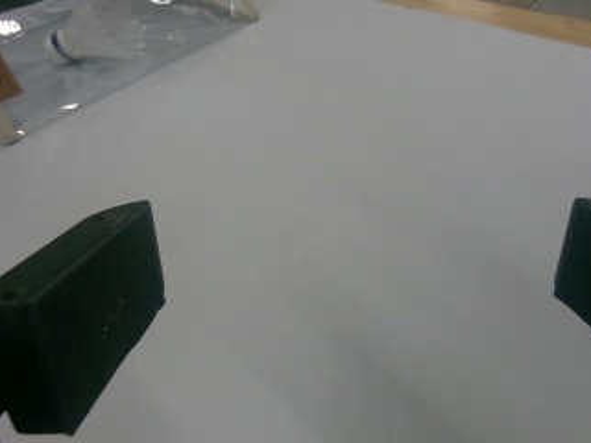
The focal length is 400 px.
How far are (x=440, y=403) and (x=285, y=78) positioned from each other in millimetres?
262

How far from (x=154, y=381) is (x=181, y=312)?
0.032 metres

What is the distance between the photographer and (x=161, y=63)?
36.5cm

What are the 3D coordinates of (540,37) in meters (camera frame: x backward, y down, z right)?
(-0.318, -0.154, 0.205)

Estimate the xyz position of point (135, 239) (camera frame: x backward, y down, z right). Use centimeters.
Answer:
(-8.0, 0.3, -3.0)

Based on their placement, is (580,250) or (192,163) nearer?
(580,250)

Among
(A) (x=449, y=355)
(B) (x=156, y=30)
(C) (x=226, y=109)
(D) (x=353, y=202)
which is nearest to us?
(A) (x=449, y=355)

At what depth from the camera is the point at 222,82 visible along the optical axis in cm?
33.2

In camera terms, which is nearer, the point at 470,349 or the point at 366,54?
the point at 470,349

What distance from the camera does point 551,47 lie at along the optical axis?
0.305 metres

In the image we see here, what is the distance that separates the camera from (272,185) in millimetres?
242

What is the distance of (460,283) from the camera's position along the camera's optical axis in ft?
0.586

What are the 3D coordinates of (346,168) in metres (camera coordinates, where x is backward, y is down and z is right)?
(-0.242, -0.032, 0.031)

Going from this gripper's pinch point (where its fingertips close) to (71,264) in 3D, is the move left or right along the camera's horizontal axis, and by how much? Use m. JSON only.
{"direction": "left", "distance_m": 0.053}

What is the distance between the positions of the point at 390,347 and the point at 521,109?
0.635ft

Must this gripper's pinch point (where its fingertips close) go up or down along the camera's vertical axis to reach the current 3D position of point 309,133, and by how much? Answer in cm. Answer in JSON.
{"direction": "up", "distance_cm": 6.6}

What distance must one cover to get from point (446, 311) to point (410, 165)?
0.321 feet

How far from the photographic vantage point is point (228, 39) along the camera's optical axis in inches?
15.10

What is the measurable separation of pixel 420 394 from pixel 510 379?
0.036 meters

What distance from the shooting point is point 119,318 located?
0.075m

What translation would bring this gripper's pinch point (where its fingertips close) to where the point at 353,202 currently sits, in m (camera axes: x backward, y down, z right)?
(-0.112, -0.017, 0.014)

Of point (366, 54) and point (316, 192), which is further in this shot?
point (366, 54)

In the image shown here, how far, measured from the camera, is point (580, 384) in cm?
14.2

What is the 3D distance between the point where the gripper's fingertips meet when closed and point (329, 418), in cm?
7.8

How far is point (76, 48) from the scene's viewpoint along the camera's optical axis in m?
0.374

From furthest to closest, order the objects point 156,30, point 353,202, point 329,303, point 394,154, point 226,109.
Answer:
point 156,30, point 226,109, point 394,154, point 353,202, point 329,303

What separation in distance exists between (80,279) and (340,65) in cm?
30.3
